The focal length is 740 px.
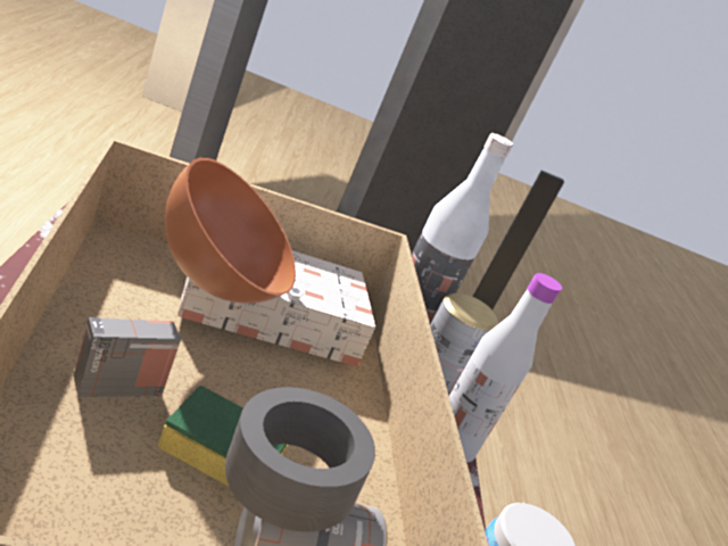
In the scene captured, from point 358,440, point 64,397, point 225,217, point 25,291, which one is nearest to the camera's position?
point 358,440

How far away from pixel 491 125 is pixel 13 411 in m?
2.06

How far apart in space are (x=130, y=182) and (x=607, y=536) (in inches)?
78.23

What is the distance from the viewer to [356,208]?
2700 millimetres

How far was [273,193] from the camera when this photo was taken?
0.96 metres

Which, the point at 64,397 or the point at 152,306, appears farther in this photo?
the point at 152,306

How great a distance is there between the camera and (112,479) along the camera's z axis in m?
0.63

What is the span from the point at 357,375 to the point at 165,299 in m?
0.25

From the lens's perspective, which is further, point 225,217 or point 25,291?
point 225,217

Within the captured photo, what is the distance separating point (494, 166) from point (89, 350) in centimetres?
51.0

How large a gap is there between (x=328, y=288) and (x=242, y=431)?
37.3 cm

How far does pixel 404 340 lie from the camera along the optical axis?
875 mm

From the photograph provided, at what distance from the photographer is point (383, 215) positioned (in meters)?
2.63

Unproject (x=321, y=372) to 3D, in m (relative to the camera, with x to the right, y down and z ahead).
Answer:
(-0.050, 0.117, 0.877)

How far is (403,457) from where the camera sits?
769mm

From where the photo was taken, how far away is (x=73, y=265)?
86.7 centimetres

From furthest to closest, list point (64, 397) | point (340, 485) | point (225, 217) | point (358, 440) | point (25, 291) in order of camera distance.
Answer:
point (225, 217) → point (64, 397) → point (25, 291) → point (358, 440) → point (340, 485)

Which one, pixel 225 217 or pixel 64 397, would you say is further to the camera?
pixel 225 217

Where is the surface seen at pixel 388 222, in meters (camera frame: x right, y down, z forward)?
(0.087, -0.180, 2.647)

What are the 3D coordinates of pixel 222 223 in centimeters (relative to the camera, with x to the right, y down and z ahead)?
(-16.3, -5.7, 85.4)

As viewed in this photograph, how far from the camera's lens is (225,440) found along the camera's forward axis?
671mm

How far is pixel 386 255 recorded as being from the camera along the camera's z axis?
40.26 inches

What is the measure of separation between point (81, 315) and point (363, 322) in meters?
0.31
